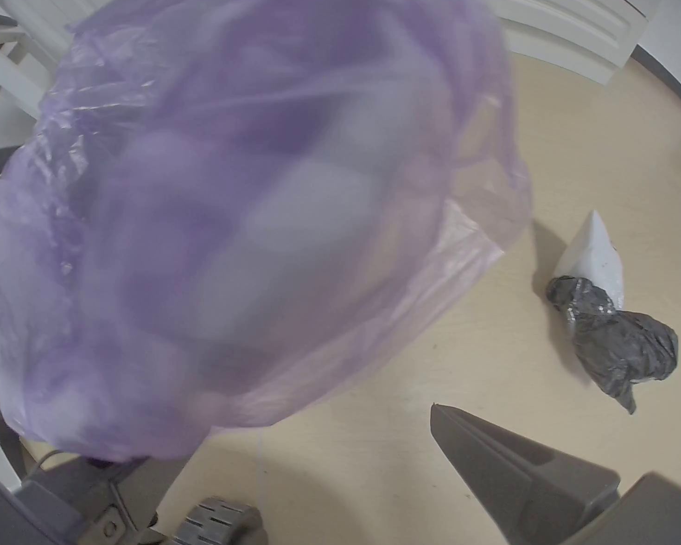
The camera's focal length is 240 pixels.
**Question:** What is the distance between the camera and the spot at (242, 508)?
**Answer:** 0.184 meters

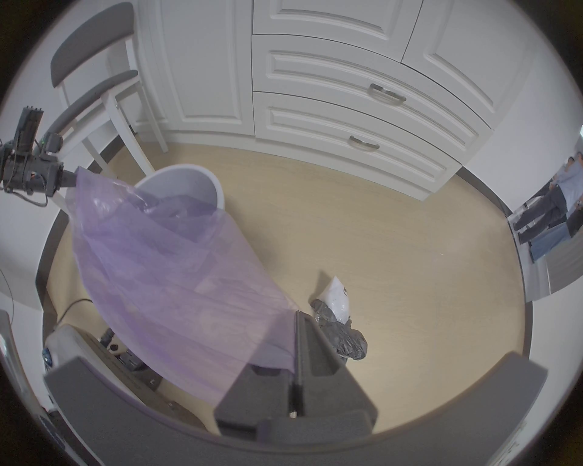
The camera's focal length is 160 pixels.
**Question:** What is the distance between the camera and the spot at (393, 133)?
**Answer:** 0.404 meters

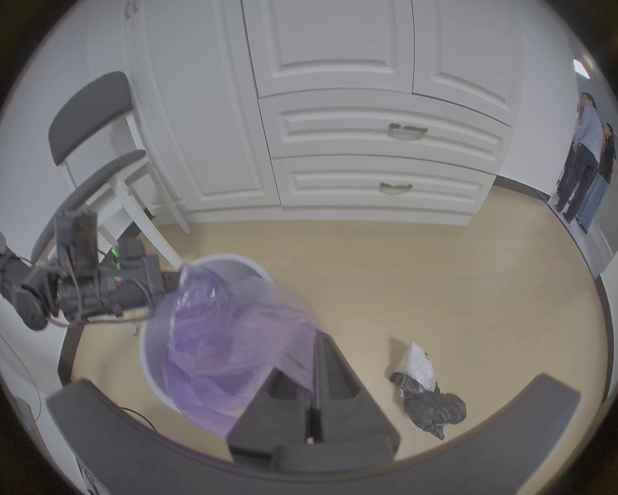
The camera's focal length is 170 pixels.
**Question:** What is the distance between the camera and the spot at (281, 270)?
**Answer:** 0.518 meters

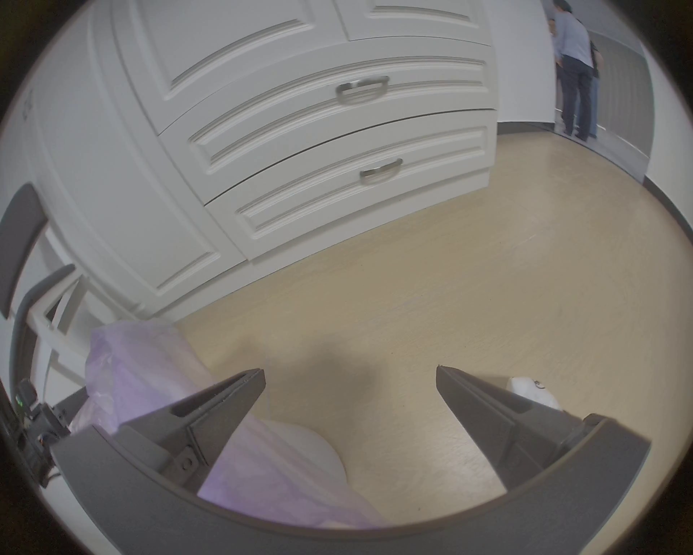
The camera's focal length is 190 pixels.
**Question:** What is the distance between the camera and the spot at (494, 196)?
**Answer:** 0.477 meters

